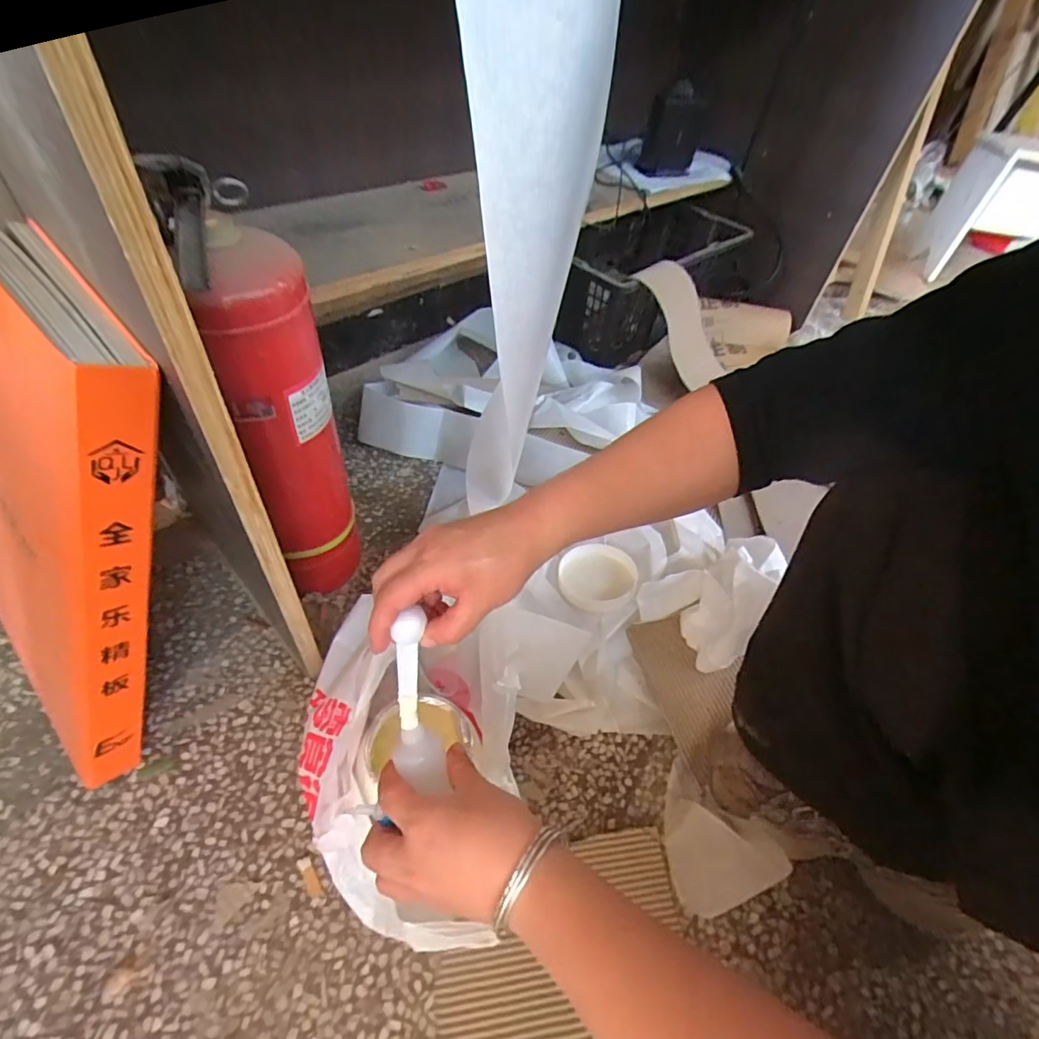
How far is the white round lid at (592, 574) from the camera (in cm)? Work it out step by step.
Edges: (557, 578), (638, 578)
True size ≈ 9.9 cm
Size in pixels = 638 − 557 = 81 px
Focal length ≈ 520 px
Depth = focal length × true size / size in pixels = 520 × 9.9 / 81 = 63.6 cm
